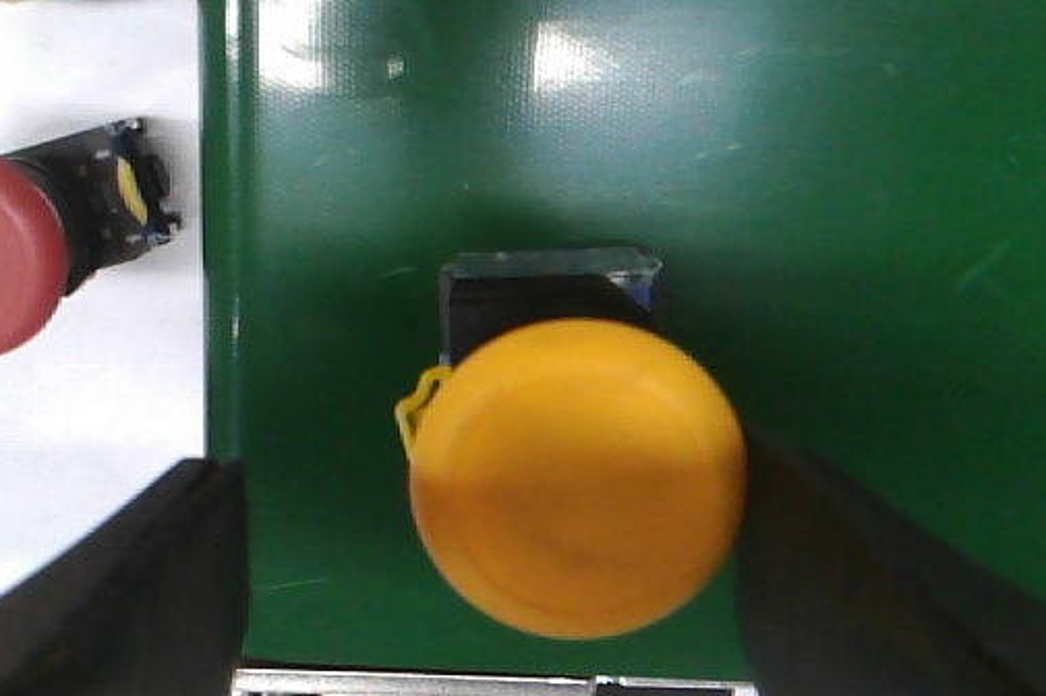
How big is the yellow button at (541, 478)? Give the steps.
Actual size ≈ 4.0 cm
Opposite edges: (411, 478), (744, 478)
Size in the image = 744 - 411 = 333 px
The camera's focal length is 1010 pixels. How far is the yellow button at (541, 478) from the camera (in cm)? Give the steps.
Depth = focal length × actual size / size in the image = 1010 × 4.0 / 333 = 12.1 cm
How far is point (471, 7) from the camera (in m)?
0.171
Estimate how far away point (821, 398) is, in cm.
19.0
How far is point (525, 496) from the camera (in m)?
0.119
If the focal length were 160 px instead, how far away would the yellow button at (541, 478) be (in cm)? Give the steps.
Depth = focal length × actual size / size in the image = 160 × 4.0 / 333 = 1.9 cm
